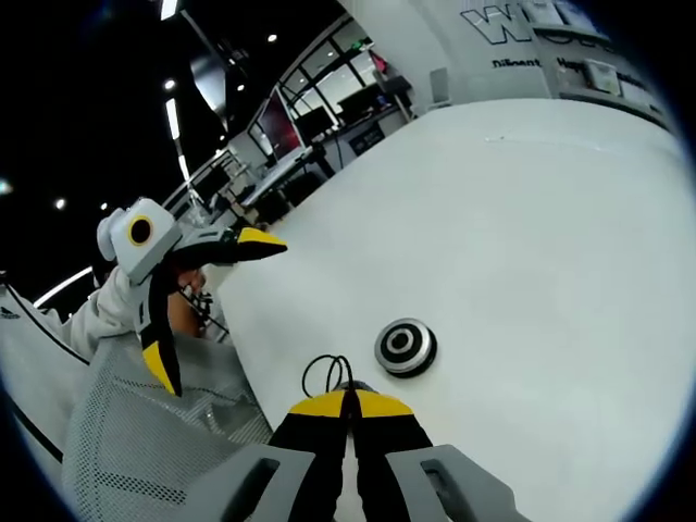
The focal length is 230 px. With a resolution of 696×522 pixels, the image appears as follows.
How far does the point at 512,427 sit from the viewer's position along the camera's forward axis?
89 mm

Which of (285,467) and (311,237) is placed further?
(311,237)

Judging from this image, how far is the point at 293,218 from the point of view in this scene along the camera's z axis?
21.47 inches

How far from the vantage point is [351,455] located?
0.129 meters

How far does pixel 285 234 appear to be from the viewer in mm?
495

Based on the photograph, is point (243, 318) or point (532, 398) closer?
point (532, 398)

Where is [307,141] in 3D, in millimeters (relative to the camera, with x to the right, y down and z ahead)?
(-123, -369, 555)

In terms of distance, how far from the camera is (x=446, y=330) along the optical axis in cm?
16.1

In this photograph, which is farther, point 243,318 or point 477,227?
point 243,318

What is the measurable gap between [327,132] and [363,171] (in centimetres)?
184.2

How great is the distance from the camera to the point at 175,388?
11.5cm

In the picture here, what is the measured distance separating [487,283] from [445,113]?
2.375 feet

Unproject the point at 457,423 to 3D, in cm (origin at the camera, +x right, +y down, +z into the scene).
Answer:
(6.6, 9.3, 11.1)

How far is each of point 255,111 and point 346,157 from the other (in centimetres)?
265.4

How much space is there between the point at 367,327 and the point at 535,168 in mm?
302

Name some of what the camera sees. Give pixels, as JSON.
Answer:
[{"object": "rubber ring", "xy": [323, 374]}]

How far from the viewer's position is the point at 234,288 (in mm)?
452

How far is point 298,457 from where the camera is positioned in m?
0.049
